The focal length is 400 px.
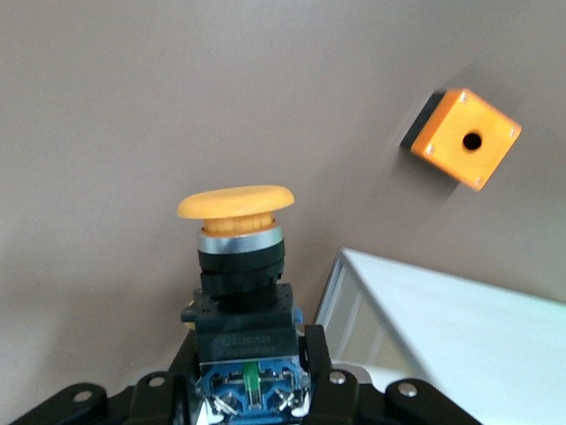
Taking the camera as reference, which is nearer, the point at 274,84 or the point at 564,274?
the point at 274,84

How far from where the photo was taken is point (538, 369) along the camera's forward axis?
12.06 inches

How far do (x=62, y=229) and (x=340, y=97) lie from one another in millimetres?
346

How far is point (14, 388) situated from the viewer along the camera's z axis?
49.9cm

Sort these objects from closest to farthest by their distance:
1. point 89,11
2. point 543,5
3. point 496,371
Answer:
point 496,371
point 89,11
point 543,5

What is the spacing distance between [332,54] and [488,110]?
0.17 meters

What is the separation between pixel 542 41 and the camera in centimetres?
43.2

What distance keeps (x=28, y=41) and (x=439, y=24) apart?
0.43 metres

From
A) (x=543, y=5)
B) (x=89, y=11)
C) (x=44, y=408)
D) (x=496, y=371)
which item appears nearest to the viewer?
(x=44, y=408)

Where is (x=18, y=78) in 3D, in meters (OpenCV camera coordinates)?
(-0.270, -0.137, 0.398)

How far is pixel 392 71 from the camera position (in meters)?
0.43

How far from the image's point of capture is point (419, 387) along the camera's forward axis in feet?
0.36

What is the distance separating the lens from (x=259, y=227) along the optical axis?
0.13 metres

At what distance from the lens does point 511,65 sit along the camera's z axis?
43.7 centimetres

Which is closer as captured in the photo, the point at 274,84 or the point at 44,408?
the point at 44,408

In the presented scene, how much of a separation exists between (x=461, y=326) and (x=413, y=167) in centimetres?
19.0

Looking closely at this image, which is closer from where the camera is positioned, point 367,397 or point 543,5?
point 367,397

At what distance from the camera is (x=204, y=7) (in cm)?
39.4

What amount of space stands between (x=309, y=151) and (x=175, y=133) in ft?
0.48

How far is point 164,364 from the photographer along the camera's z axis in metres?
0.51

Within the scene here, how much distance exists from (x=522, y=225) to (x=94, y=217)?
0.52 metres

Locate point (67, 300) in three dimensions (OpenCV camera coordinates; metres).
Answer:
(-0.256, 0.104, 0.470)

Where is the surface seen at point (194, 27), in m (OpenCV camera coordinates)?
(-0.091, -0.190, 0.398)
